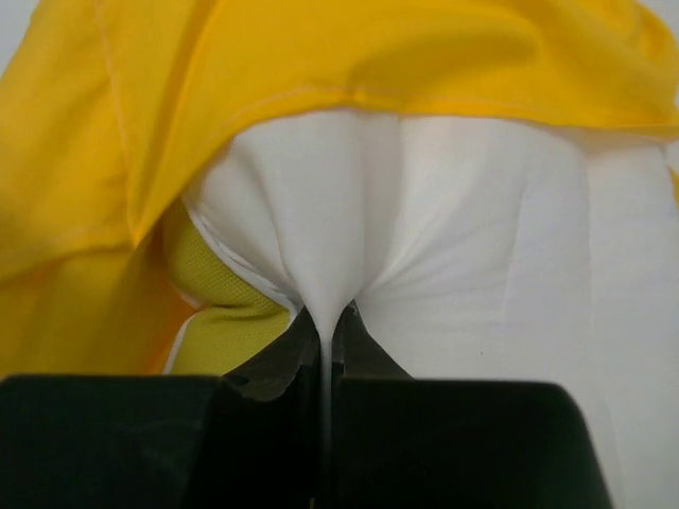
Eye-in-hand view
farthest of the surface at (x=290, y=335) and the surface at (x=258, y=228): surface at (x=258, y=228)
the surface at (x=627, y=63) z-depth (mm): 238
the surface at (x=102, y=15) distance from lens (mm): 181
